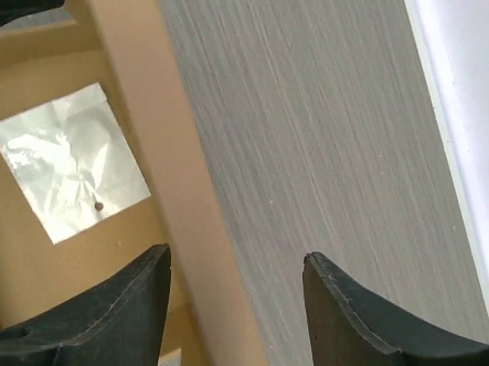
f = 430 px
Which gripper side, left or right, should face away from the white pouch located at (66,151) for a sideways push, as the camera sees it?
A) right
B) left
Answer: A
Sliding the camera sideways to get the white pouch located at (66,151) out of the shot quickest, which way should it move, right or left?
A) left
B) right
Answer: B
